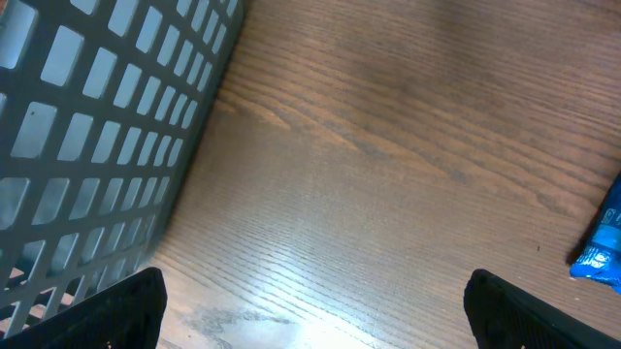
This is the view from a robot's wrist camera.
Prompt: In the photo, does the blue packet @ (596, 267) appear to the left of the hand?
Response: no

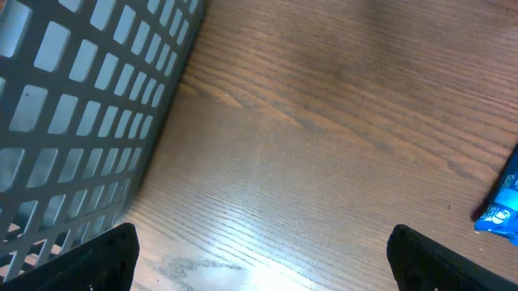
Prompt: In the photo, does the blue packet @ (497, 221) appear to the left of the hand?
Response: no

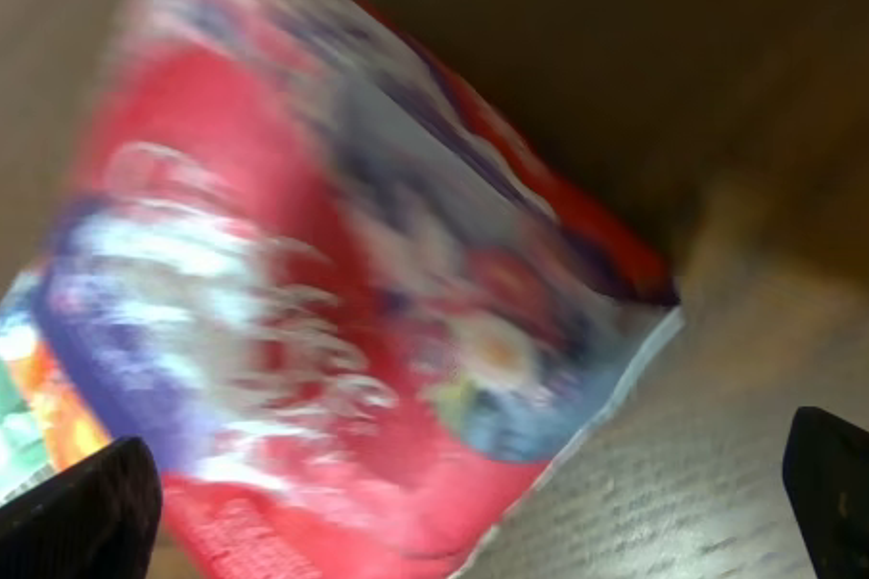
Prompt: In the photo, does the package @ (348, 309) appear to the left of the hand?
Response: yes

